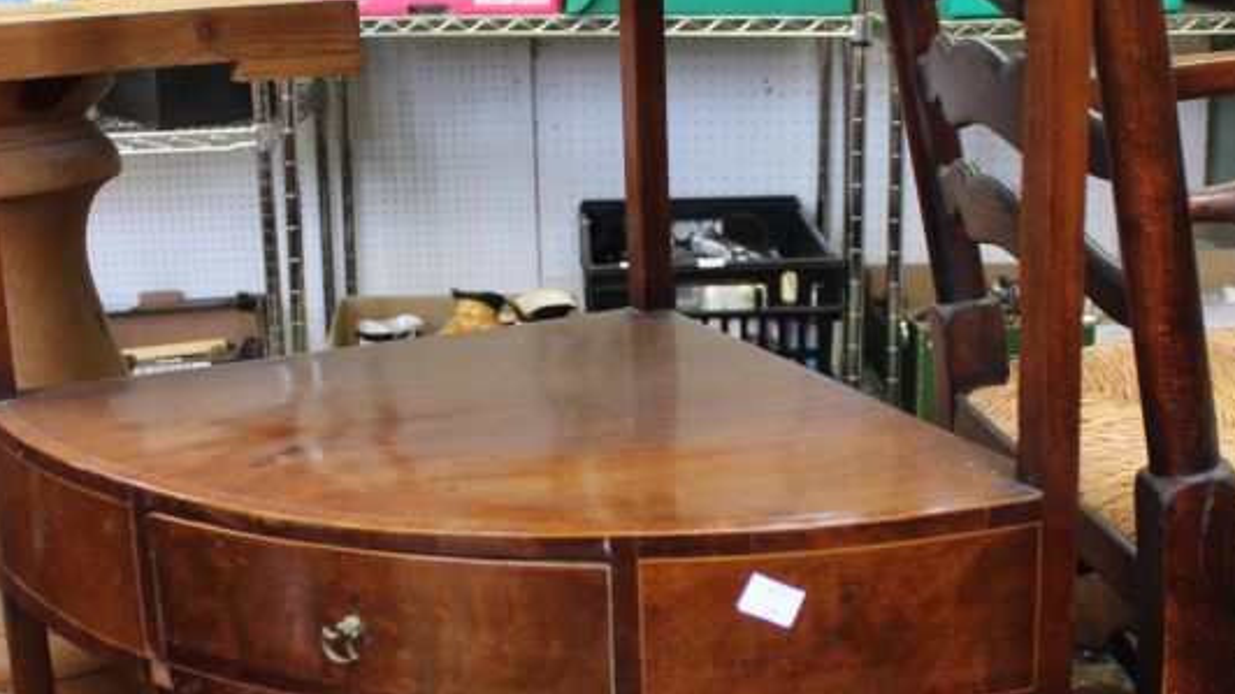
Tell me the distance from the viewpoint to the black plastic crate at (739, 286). It's 308.9 cm away.
